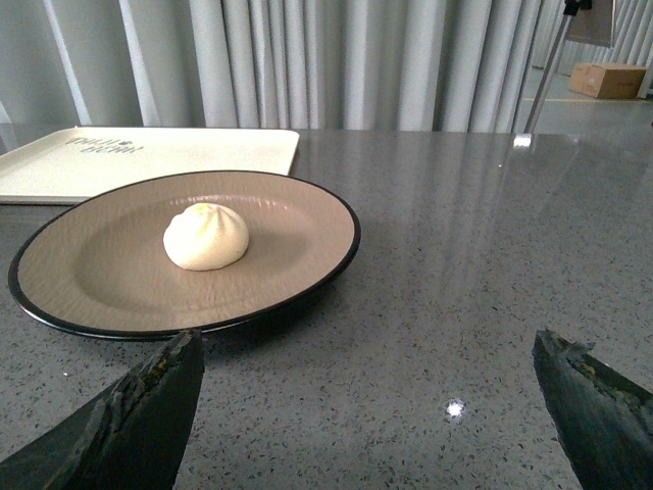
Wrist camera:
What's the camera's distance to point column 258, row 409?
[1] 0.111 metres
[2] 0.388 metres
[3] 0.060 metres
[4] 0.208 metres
4
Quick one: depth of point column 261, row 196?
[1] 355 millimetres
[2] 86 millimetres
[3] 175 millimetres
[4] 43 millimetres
1
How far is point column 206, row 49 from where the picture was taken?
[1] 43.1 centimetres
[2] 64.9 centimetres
2
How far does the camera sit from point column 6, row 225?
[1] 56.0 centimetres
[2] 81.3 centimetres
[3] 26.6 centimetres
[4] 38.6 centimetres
4
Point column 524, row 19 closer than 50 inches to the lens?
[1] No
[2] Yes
2
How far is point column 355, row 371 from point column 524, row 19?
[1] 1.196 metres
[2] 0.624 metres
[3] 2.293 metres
2
